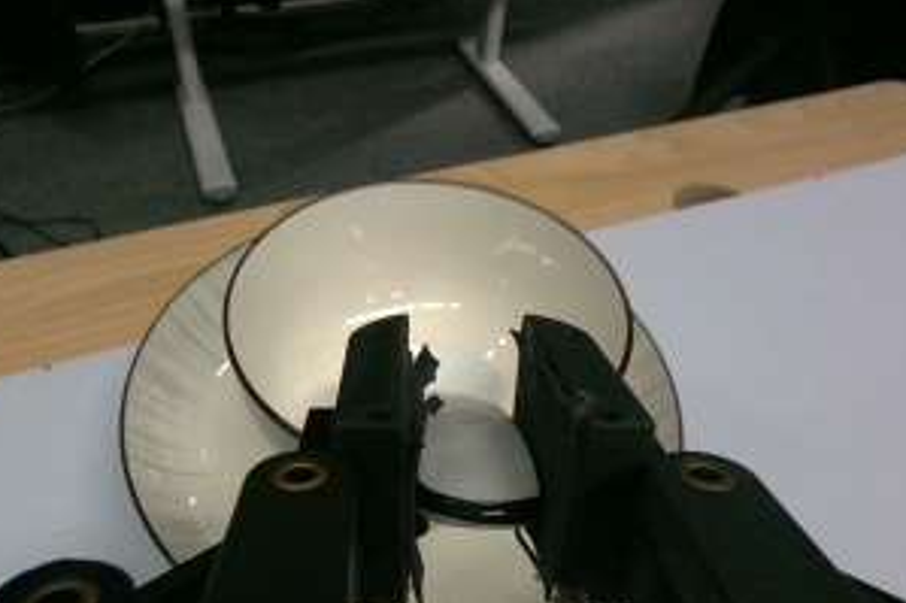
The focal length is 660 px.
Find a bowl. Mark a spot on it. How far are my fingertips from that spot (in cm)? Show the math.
Where the fingertips would meet: at (459, 395), depth ≈ 11.4 cm
Bowl: at (437, 253), depth ≈ 22.8 cm
Ahead = object depth - fingertip depth = 22.8 - 11.4 = 11.4 cm
Right of the fingertips ≈ 0.2 cm
Down from the fingertips ≈ -4.2 cm
Straight-line distance = sqrt(ahead^2 + right^2 + down^2) = sqrt(11.4^2 + 0.2^2 + (-4.2)^2) = 12.2 cm
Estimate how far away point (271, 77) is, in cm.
167.0
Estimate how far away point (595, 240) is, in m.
0.316
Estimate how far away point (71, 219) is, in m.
1.312
